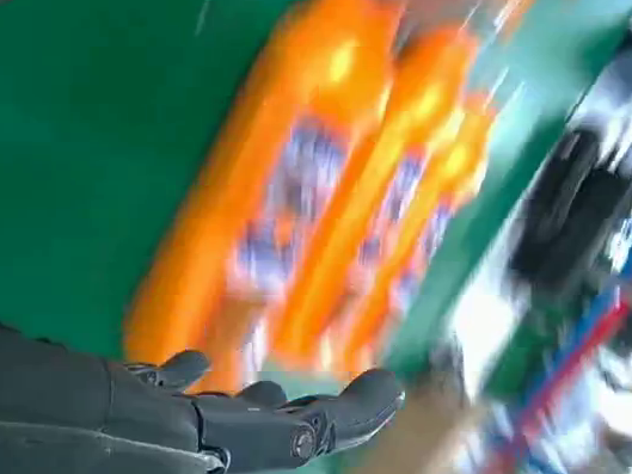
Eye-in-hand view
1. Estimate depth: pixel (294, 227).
31.0 cm.
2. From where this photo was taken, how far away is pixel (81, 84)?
23.6 cm.
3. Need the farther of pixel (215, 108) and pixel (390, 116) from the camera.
Pixel (390, 116).
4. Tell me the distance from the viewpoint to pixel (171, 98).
27.6 cm.
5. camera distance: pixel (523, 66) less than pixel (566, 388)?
Yes.
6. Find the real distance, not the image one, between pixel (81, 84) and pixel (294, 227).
13.8 cm.
